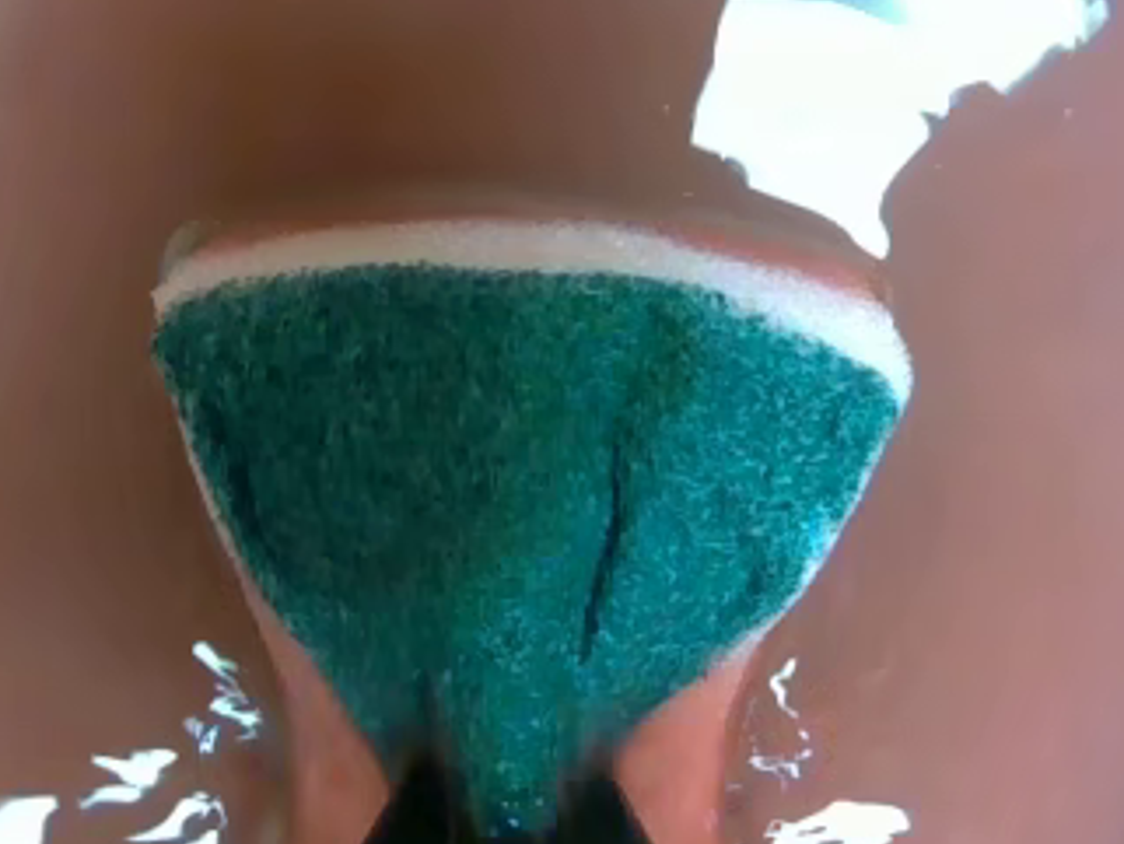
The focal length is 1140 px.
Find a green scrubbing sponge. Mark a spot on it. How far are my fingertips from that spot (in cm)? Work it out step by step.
Where the fingertips would meet: pixel (496, 808), depth ≈ 9.5 cm
Green scrubbing sponge: pixel (537, 422), depth ≈ 7.9 cm
Forward = object depth - fingertip depth = 7.9 - 9.5 = -1.6 cm
Right of the fingertips ≈ 0.3 cm
Down from the fingertips ≈ -3.3 cm
Distance = sqrt(forward^2 + right^2 + down^2) = sqrt((-1.6)^2 + 0.3^2 + (-3.3)^2) = 3.7 cm
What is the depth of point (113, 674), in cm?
10.8
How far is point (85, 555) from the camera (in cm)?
10.5
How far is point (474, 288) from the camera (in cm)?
7.8
